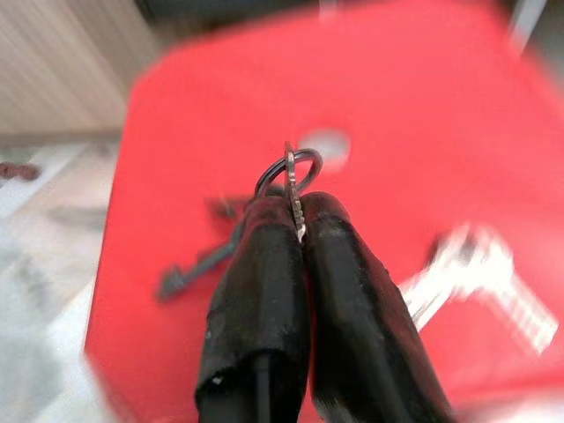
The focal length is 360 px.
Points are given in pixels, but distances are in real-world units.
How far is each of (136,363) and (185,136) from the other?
13.5 cm

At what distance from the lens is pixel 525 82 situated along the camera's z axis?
20.6 centimetres

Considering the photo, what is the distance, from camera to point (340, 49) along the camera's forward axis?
248 mm

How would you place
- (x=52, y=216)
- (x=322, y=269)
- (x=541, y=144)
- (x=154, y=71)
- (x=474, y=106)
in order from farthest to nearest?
(x=52, y=216)
(x=154, y=71)
(x=474, y=106)
(x=541, y=144)
(x=322, y=269)

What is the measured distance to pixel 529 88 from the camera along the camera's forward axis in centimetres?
20.3

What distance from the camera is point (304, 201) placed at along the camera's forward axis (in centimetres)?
9.3

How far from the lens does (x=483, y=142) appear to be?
187 millimetres

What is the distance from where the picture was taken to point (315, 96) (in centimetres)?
22.7

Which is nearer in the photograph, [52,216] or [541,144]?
[541,144]

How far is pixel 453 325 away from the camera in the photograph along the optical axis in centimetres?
14.2

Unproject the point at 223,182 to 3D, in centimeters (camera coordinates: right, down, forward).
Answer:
(-3.3, -1.3, 20.3)

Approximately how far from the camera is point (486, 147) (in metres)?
0.18

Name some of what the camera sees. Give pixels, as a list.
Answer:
- key ring (306, 155)

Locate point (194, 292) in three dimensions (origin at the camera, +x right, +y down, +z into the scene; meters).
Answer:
(-0.042, 0.041, 0.171)

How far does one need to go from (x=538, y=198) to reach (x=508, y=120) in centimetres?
5.2

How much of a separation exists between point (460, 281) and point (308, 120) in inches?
4.83

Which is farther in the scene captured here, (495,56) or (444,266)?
(495,56)

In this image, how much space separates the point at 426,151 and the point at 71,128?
830 millimetres
